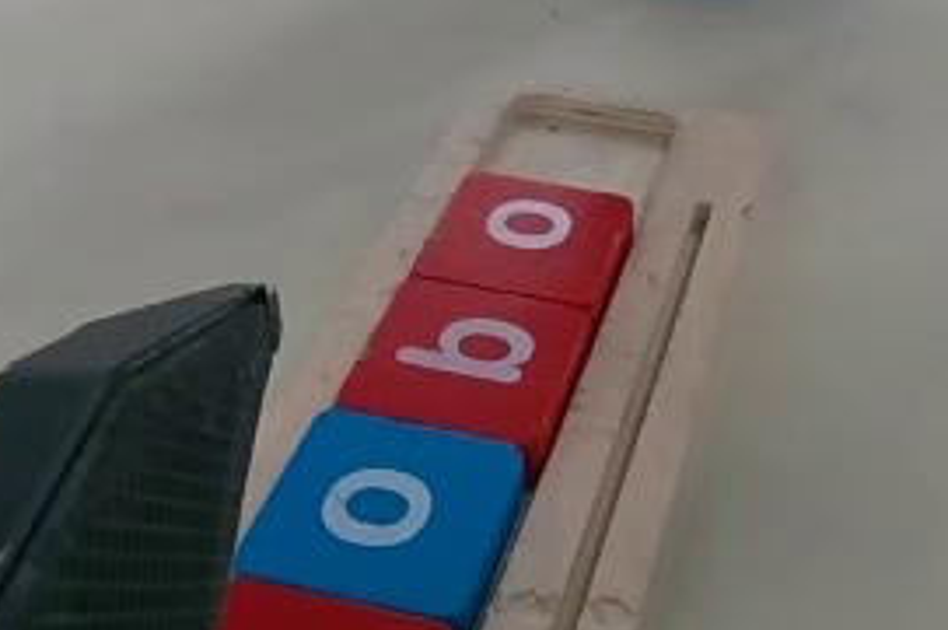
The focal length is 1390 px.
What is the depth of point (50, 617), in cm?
6.3
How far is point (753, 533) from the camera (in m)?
0.192
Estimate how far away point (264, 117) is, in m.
0.276
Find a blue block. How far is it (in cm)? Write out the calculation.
Position in the image: (386, 512)
Edges: (278, 483), (504, 544)
Apparent size = √((504 - 278)² + (544 - 483)²) = 234 px
True size ≈ 3.1 cm
Depth = focal length × true size / apparent size = 1390 × 3.1 / 234 = 18.4 cm
